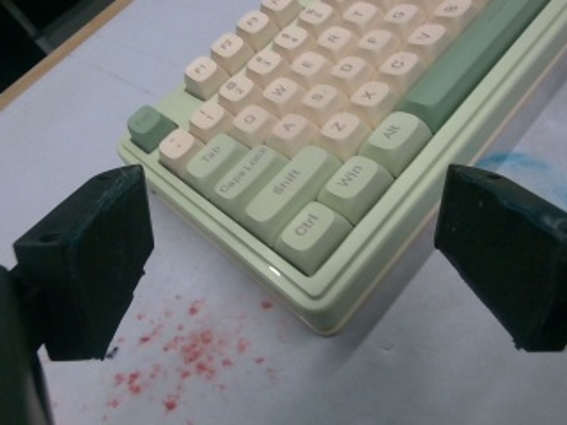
Q1. Does the Ctrl key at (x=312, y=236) measure under 4.2 cm across? True or false?
A1. true

Q2. Looking at this image, is the Ctrl key placed to the right or the left of the green space bar?
A2. left

Q3. With respect to the picture, does the green space bar head down or up to reach the Ctrl key?
A3. down

Q4. Along the horizontal axis of the image, is the green space bar left or right of the keyboard at (x=348, y=92)?
A4. right

Q5. In this photo, which way must the Ctrl key travel vertically to reach the keyboard at (x=348, y=92): up or down?
A5. up

